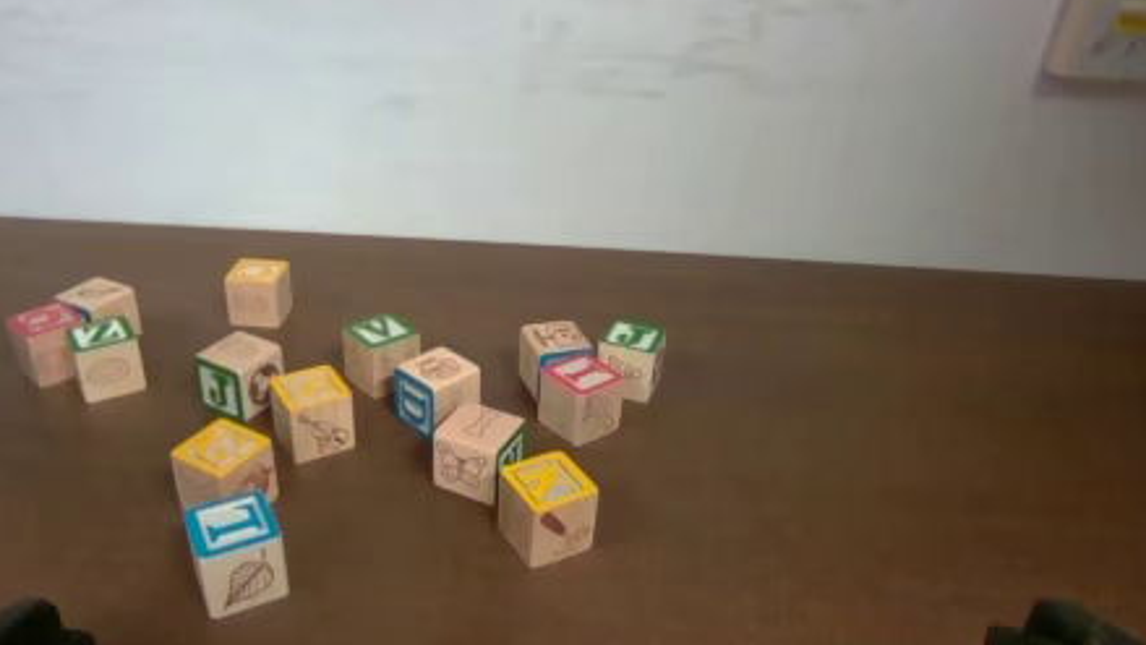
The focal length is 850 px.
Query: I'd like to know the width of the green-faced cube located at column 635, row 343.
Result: Approximately 3 centimeters
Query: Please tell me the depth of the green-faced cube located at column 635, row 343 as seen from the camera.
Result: Approximately 44 centimeters
